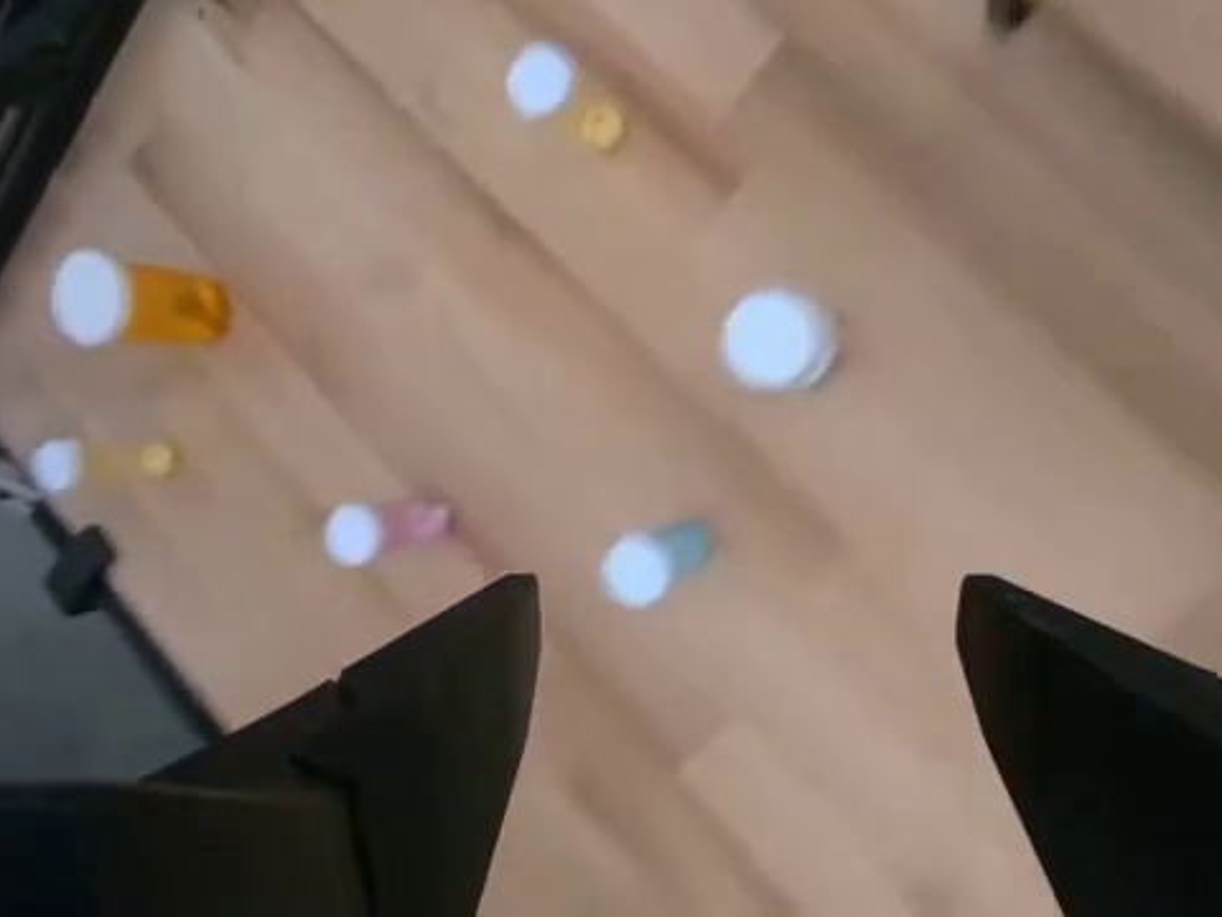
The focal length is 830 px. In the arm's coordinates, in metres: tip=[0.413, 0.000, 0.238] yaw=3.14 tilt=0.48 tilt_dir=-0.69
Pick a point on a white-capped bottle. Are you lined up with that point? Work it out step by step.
White-capped bottle: pixel (780, 337)
Spot straight below the gripper: (929, 477)
Error right in the image ≈ -0.044 m
Error up in the image ≈ 0.051 m
Image right, in the arm's axes = (cos(yaw), sin(yaw)) = (cos(3.14), sin(3.14)) = (-1.000, 0.002)
Image up, in the arm's axes = (-sin(yaw), cos(yaw)) = (-0.002, -1.000)
Move = error right × image right + error up × image up = -0.044 × (-1.000, 0.002) + 0.051 × (-0.002, -1.000) = (0.044, -0.051) m
Target = tip + move = (0.413, 0.000) + (0.044, -0.051) = (0.457, -0.051) m
Length of the move = √(0.044² + (-0.051)²) = 0.067 m
Lined up (within 0.02 m)? 0.067 ≥ 0.02, so no
